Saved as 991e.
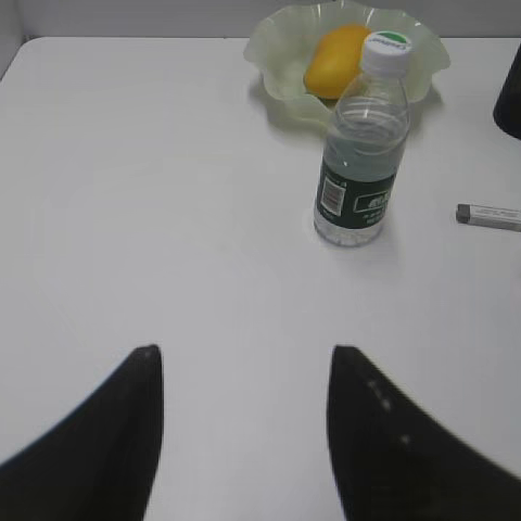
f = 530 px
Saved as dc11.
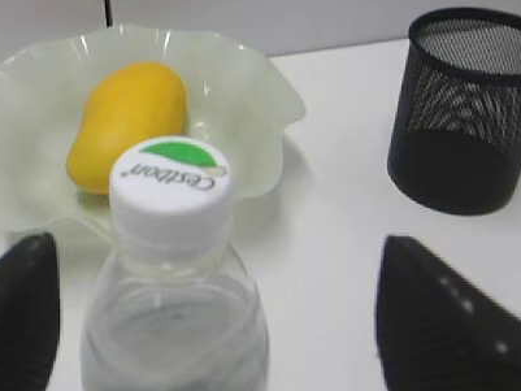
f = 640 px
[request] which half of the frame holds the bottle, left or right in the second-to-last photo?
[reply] Right.
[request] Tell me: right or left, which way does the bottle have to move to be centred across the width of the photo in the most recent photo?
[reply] Right.
